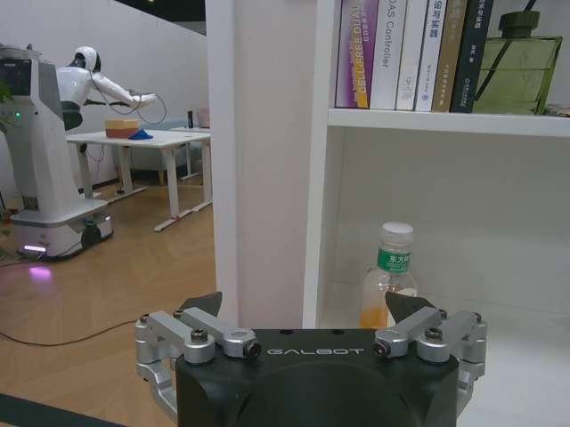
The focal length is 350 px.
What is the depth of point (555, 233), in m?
0.592
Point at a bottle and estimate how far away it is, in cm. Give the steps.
Position in the image: (390, 276)
Edge pixels: (367, 273), (412, 278)
Span in the image = √((412 - 367)² + (278 - 273)²) = 45 px
True span ≈ 5.8 cm
Distance from the camera = focal length · true span / span in the image = 350 · 5.8 / 45 = 45.1 cm
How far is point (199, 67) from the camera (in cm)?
489.8
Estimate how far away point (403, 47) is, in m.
0.401
